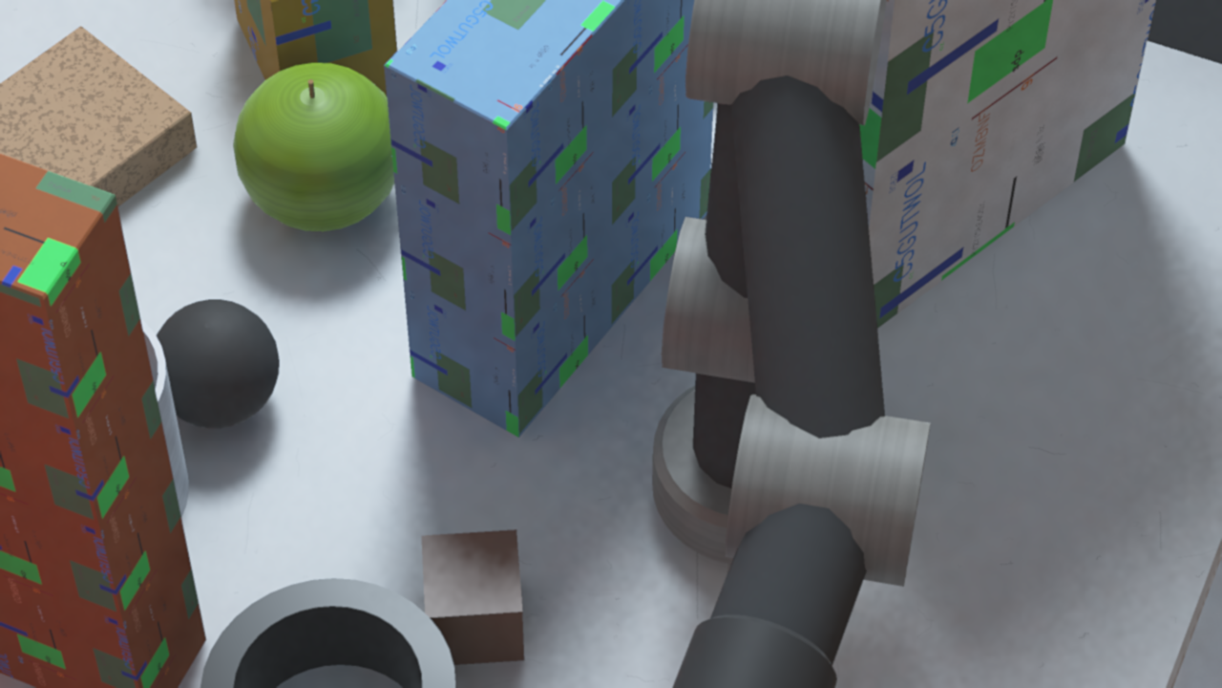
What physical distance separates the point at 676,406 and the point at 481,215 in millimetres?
141

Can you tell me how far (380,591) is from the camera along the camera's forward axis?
4.146 feet

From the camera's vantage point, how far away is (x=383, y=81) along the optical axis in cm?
147.2

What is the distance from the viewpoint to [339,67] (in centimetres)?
141.1

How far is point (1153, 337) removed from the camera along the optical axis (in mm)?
1399

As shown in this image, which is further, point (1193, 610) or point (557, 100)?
point (1193, 610)

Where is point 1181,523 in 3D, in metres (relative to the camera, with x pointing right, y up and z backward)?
(0.248, -0.078, -1.341)

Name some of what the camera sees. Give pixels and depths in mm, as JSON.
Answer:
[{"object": "cube", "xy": [475, 594], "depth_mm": 1272}]

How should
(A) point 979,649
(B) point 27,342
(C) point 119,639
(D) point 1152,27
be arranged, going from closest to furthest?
(B) point 27,342 < (C) point 119,639 < (A) point 979,649 < (D) point 1152,27

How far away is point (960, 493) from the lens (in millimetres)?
1349

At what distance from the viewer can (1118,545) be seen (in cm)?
133.4

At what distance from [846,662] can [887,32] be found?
26.8cm

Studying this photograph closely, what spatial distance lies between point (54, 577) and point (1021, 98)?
467 millimetres

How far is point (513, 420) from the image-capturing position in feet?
4.453

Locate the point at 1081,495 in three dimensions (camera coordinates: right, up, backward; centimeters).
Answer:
(20.6, -6.6, -134.9)

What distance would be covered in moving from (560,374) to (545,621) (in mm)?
122

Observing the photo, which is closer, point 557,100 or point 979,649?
point 557,100

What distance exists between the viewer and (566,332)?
4.442 feet
